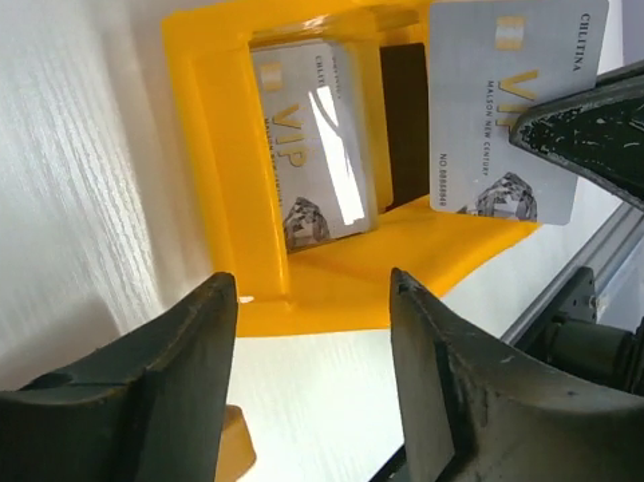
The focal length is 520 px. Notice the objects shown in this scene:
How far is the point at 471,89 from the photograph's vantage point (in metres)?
0.182

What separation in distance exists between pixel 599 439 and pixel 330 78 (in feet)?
0.641

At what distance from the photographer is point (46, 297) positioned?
17.9cm

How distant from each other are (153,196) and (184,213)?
0.61 inches

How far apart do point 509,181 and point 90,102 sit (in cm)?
15.5

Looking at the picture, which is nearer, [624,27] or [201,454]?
[201,454]

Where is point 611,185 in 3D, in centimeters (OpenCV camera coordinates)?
(9.5, -1.8, 17.3)

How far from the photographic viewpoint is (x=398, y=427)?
13.46 inches

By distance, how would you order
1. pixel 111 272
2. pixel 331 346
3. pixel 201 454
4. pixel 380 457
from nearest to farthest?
pixel 201 454
pixel 111 272
pixel 331 346
pixel 380 457

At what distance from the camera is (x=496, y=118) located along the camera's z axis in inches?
7.27

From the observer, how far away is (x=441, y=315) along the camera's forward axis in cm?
10.8

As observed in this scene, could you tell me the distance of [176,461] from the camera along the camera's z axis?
3.60 inches

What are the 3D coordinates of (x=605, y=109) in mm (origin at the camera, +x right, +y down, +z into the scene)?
(88, -41, 162)

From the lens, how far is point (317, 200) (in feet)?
0.768

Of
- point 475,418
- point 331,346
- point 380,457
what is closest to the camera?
point 475,418

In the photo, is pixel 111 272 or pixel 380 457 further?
pixel 380 457

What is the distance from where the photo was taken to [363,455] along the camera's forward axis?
12.58 inches

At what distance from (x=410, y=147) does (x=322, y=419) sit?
157 millimetres

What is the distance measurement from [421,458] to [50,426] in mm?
84

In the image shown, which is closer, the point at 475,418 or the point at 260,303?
the point at 475,418

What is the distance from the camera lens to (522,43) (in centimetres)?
16.9

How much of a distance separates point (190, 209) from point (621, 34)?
0.547 meters

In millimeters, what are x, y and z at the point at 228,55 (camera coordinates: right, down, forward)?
(-31, -61, 169)
